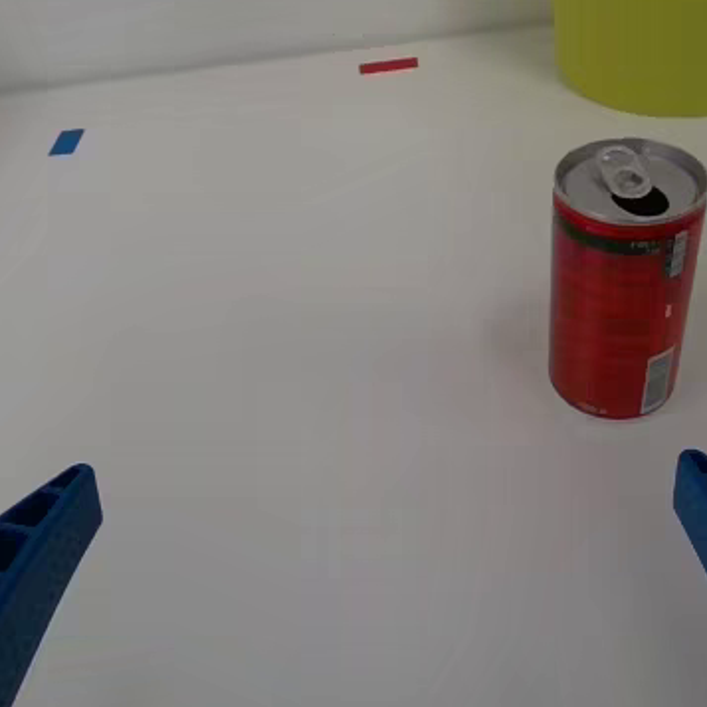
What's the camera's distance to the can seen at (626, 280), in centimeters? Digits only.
26.6
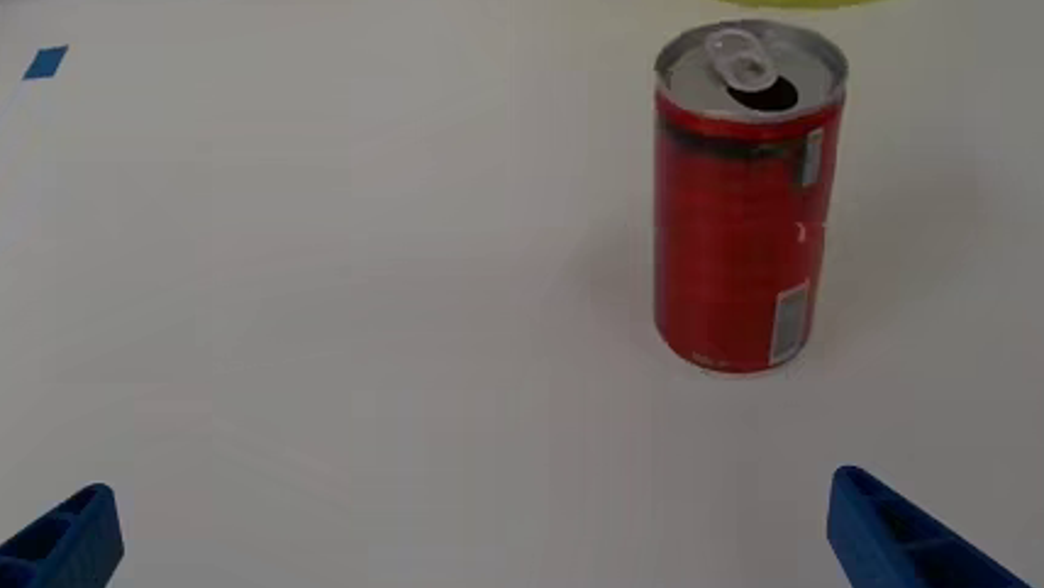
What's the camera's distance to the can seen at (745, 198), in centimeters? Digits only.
26.4
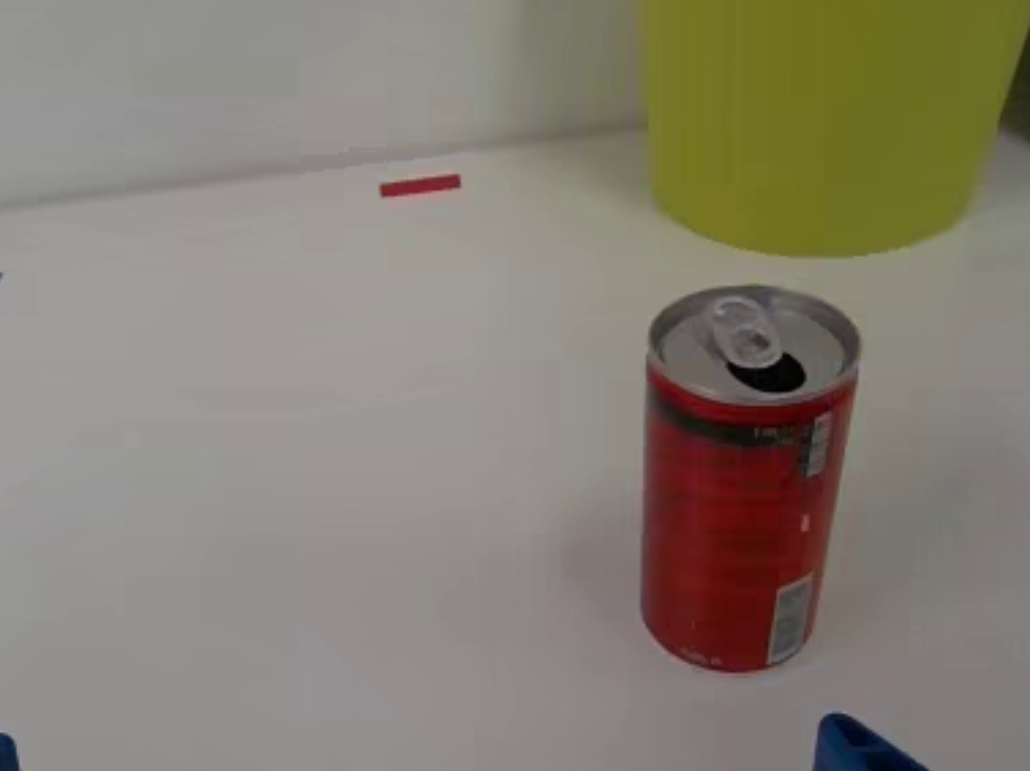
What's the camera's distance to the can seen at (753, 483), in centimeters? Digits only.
26.6
